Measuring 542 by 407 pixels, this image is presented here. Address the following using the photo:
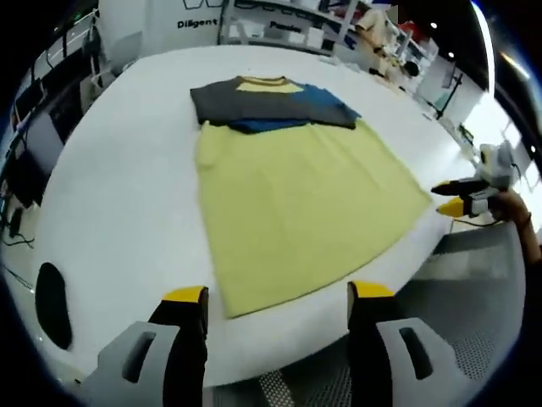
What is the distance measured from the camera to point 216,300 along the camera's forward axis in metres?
0.123

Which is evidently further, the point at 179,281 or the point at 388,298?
the point at 179,281

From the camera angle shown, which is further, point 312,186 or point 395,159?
point 395,159

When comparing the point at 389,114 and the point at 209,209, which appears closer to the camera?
the point at 209,209

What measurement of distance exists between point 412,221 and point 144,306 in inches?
13.49

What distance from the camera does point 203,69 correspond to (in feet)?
1.261

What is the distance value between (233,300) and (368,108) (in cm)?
55.8

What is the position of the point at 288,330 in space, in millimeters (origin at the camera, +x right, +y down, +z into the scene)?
(11, 103, 120)

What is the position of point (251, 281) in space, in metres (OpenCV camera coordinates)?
(-0.019, 0.064, 0.137)

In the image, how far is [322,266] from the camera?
155mm

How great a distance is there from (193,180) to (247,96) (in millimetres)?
211

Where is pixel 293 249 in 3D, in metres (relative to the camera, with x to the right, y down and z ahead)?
(0.017, 0.042, 0.159)

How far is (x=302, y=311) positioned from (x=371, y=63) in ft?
6.083

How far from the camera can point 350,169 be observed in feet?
0.777

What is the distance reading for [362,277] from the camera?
156mm

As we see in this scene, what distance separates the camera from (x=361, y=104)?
16.84 inches

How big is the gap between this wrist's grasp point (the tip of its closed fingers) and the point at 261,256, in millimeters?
28

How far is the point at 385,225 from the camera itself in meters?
0.197

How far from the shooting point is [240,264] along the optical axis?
142 millimetres

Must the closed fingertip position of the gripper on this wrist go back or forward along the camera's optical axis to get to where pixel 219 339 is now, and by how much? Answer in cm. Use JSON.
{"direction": "back", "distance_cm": 1.9}

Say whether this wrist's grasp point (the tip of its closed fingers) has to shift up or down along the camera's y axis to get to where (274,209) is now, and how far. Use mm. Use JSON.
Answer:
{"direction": "up", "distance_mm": 45}

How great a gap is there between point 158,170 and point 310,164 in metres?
0.187

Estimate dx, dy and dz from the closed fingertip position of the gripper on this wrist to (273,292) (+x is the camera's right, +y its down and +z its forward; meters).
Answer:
(0.001, 0.023, 0.011)

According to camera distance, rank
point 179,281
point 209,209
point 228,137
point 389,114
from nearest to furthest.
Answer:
1. point 179,281
2. point 209,209
3. point 228,137
4. point 389,114

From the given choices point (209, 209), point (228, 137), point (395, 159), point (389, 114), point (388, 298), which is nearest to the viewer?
point (388, 298)

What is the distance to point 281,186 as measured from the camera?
0.638 feet

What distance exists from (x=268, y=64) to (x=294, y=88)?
247mm
